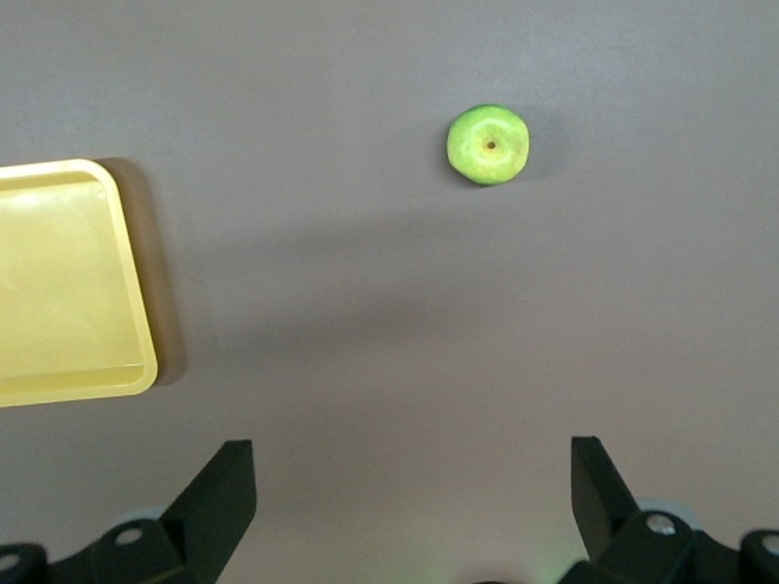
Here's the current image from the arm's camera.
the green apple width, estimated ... 7.7 centimeters
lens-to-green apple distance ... 50.5 centimeters
